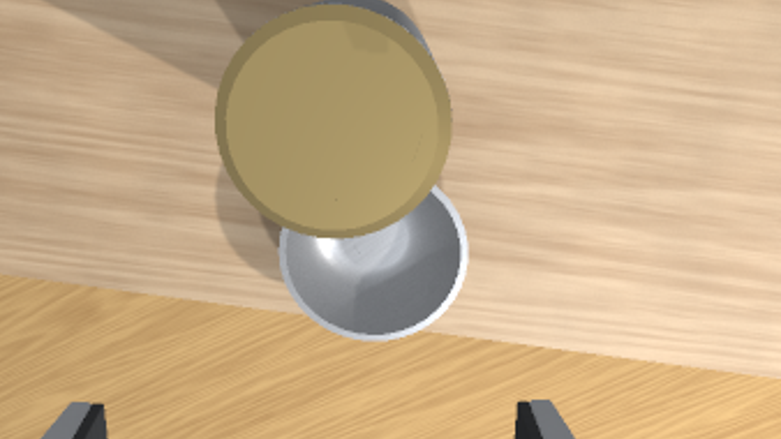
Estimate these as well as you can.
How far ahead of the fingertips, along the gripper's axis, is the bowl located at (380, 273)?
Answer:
18.4 cm
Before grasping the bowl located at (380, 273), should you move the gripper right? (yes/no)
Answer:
Yes
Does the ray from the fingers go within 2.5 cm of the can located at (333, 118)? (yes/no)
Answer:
No
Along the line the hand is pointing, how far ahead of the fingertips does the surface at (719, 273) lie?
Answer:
18.0 cm
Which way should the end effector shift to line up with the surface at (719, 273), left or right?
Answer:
Right
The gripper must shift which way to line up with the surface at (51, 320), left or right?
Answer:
Left
